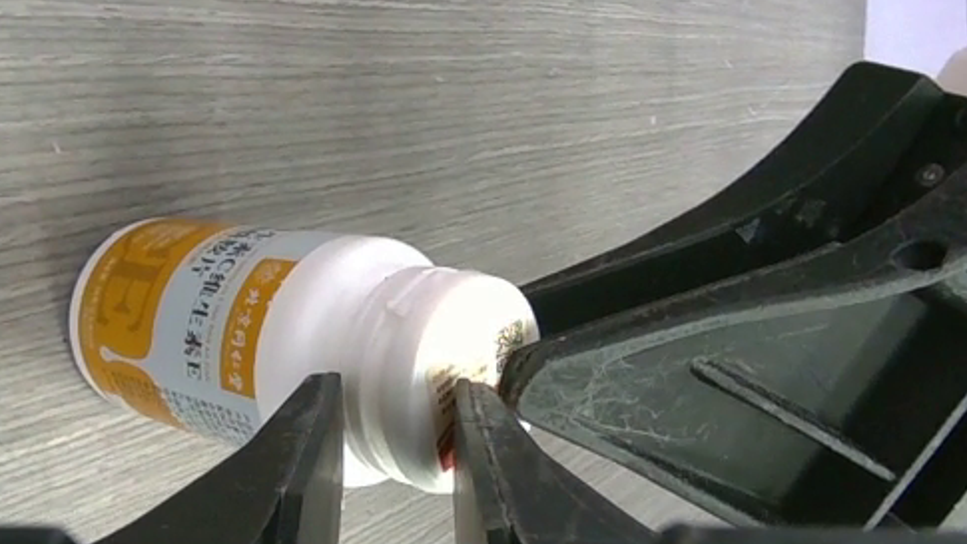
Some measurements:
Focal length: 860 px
distance gripper fingertips→the bottle? Round it. -> 0.04m in a straight line.
